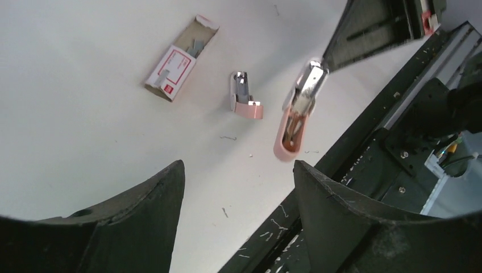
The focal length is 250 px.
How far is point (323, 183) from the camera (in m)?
0.104
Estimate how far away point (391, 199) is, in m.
0.348
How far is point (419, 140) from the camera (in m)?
0.386
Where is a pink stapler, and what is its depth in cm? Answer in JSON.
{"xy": [298, 106], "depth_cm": 24.2}
